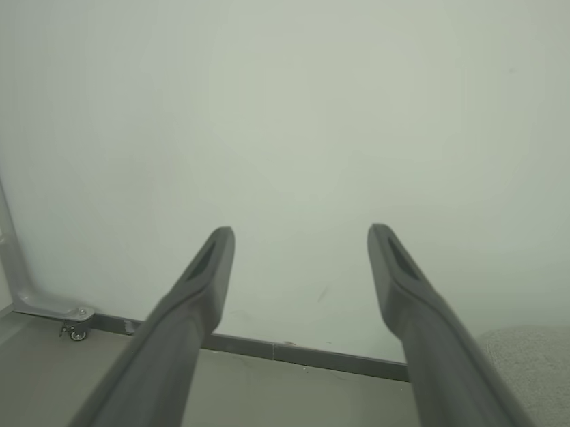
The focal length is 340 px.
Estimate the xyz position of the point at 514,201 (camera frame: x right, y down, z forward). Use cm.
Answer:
(37.9, -2.0, 56.5)

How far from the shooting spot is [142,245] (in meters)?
0.762

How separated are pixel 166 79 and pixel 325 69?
0.284m

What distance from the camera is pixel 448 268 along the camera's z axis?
0.626m

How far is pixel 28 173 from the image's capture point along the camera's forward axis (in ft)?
2.522

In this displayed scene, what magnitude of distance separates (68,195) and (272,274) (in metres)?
0.490

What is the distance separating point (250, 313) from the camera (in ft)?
2.493

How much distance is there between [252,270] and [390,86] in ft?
1.411

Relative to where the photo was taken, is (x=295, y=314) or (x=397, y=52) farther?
(x=295, y=314)

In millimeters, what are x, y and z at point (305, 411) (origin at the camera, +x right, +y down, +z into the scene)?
(42, 404, 653)

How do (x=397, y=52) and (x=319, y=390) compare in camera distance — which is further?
(x=319, y=390)

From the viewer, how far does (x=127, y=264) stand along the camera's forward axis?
2.585ft

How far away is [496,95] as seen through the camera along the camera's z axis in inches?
20.60

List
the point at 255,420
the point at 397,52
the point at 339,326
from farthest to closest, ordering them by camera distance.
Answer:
1. the point at 339,326
2. the point at 255,420
3. the point at 397,52

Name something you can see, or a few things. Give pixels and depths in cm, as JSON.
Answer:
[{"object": "dark baseboard", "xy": [317, 356], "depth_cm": 75.6}, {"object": "pale wall", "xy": [323, 116], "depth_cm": 59.3}]

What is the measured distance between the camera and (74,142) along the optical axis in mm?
719

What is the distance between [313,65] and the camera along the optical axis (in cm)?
57.2

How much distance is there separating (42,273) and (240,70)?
2.385 feet
